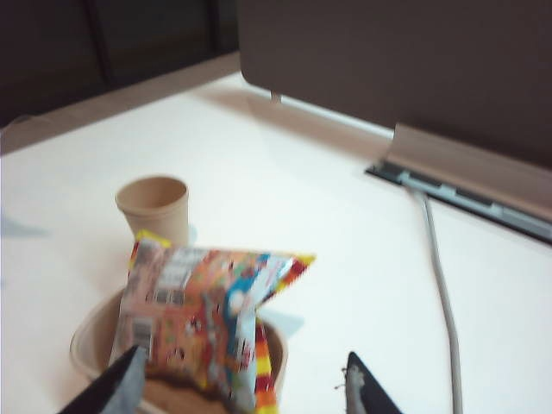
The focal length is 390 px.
measured distance the surface at <27, 200> to the surface at <112, 240>: 181 millimeters
the surface at <329, 133> depth estimate: 777 millimeters
the surface at <223, 61> depth: 3719 millimeters
range to the surface at <386, 363>: 379 millimeters
sensor-to-surface at <112, 240> distance: 522 millimeters
estimated depth of the surface at <27, 200>: 593 millimeters
the surface at <100, 368> distance to camera: 358 millimeters
the surface at <513, 251> z-depth: 505 millimeters
